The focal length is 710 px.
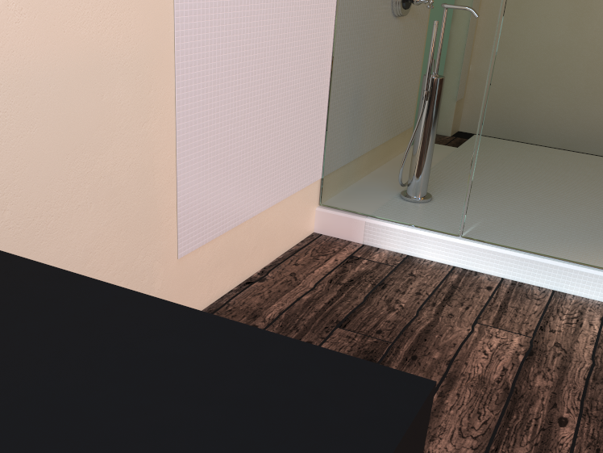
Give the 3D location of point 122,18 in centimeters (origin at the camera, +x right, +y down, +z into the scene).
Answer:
(-45, -52, 185)

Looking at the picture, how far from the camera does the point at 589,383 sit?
89.0 inches

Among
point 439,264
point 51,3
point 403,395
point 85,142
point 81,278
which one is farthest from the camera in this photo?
point 439,264

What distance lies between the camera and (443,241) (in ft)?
9.93

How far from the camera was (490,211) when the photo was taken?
2911 millimetres

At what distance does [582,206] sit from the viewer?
273cm

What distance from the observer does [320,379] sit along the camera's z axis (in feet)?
2.79

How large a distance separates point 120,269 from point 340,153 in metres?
1.33

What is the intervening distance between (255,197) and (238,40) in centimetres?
62

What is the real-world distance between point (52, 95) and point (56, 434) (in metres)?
1.14

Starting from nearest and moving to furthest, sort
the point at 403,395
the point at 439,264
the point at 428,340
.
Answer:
1. the point at 403,395
2. the point at 428,340
3. the point at 439,264

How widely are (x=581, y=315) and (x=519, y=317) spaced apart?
261 mm

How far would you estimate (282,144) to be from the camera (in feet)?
9.17

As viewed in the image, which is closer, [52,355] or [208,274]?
[52,355]

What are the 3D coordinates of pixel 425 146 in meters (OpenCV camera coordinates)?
(0.51, -0.33, 2.94)

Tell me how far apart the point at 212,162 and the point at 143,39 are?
1.77ft

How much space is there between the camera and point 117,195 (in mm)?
1993

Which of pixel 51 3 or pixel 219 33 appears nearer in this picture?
pixel 51 3

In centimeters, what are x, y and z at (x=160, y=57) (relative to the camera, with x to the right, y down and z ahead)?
(-39, -47, 202)

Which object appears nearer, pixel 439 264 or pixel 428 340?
pixel 428 340

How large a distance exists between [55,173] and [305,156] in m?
1.40

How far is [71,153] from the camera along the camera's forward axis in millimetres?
1797

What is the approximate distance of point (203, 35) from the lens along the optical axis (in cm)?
216
